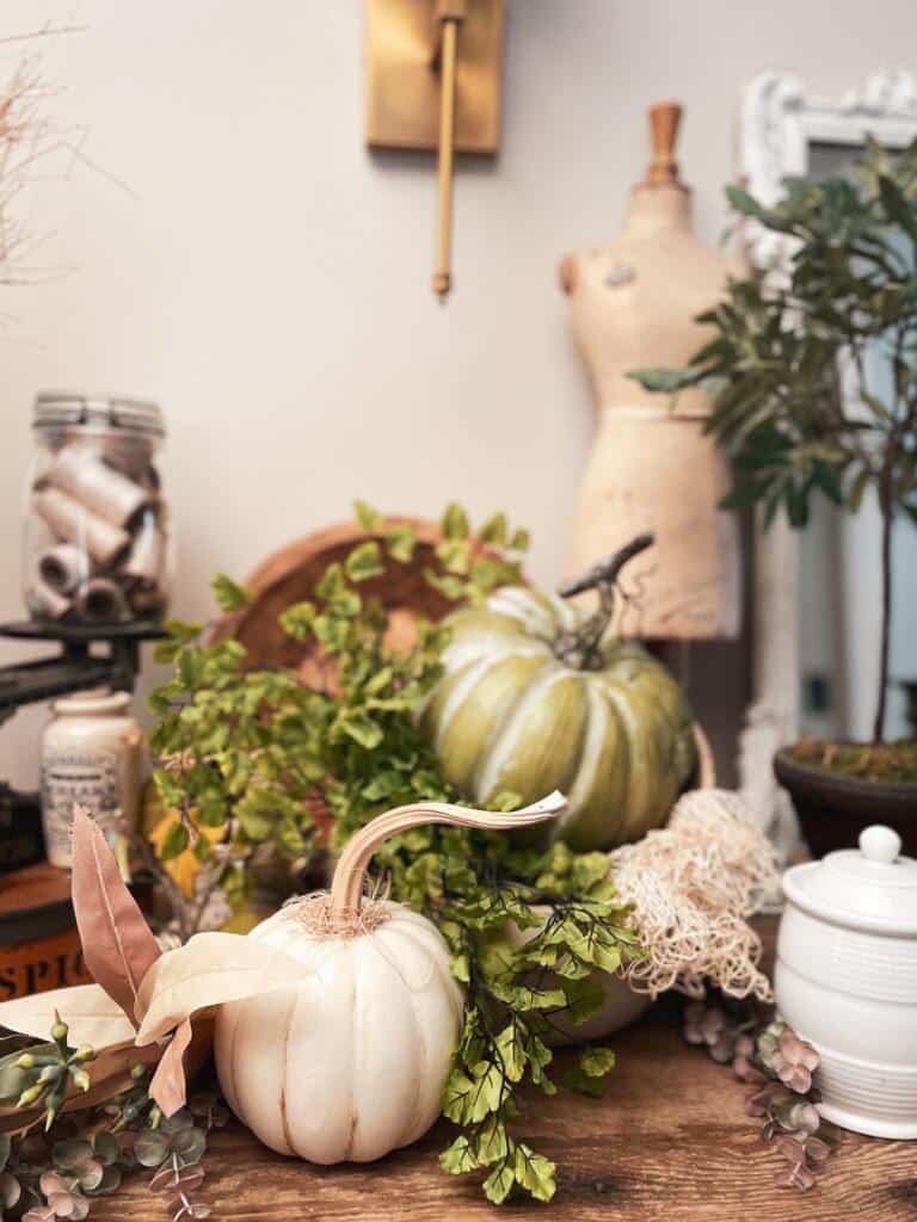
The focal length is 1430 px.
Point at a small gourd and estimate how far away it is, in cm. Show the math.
Location: (354, 1010)
Opposite edges: (288, 1153), (445, 804)
Size in pixels = sqrt((445 - 288)^2 + (1153 - 804)^2) = 383 px
Real size: about 20.1 cm
Depth = focal length * real size / size in pixels = 1430 * 20.1 / 383 = 75.0 cm
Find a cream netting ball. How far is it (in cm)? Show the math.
Location: (700, 898)
Opposite edges: (695, 995), (705, 790)
Size in pixels = sqrt((705 - 695)^2 + (995 - 790)^2) = 205 px
Real size: about 12.6 cm
Depth = focal length * real size / size in pixels = 1430 * 12.6 / 205 = 87.9 cm
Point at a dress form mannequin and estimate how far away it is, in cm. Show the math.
Location: (641, 421)
Opposite edges: (652, 110), (670, 639)
Size in pixels = sqrt((670 - 652)^2 + (639 - 110)^2) = 529 px
Real size: about 41.9 cm
Depth = focal length * real size / size in pixels = 1430 * 41.9 / 529 = 113.3 cm
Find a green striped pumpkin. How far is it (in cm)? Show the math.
Location: (558, 721)
Opposite edges: (445, 650), (677, 795)
Size in pixels = sqrt((677 - 445)^2 + (795 - 650)^2) = 274 px
Real size: about 17.6 cm
Depth = focal length * real size / size in pixels = 1430 * 17.6 / 274 = 91.9 cm
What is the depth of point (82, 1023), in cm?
77.8
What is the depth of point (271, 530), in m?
1.193
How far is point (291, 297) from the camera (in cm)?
117.8
